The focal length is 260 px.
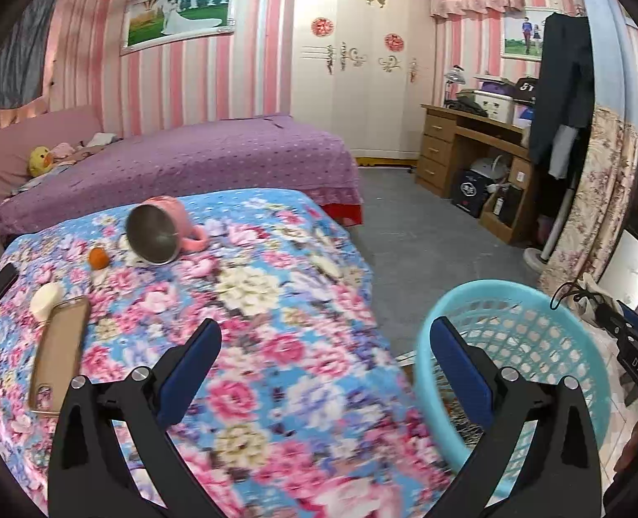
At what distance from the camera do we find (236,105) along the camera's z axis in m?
2.319

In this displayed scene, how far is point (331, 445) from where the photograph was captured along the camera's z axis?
0.127 meters

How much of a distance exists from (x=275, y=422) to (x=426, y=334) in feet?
0.443

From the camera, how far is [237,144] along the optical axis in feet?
3.003

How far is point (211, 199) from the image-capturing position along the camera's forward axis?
387 mm

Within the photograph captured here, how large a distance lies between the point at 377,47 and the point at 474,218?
72.95 inches

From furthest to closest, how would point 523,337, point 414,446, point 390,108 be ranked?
point 390,108, point 523,337, point 414,446

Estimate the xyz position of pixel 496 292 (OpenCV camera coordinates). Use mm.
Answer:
(211, 42, 252)

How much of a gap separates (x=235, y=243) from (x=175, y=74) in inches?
113.11

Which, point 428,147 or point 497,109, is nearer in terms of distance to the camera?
point 497,109

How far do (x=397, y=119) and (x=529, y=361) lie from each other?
2651 mm

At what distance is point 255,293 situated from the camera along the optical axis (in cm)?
23.3

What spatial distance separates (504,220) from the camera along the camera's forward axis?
1.359m

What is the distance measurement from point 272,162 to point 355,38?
1933mm

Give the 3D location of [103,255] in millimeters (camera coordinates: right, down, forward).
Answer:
(-285, -1, 249)

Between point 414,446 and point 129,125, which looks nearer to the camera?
point 414,446

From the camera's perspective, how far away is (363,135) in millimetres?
2320

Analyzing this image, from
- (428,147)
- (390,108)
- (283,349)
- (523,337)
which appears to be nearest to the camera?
(283,349)

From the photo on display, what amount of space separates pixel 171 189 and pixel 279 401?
3.093ft

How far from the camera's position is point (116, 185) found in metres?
0.747

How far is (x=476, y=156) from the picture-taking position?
167.2cm

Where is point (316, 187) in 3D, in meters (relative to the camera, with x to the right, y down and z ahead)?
(-0.010, -0.285, 1.005)
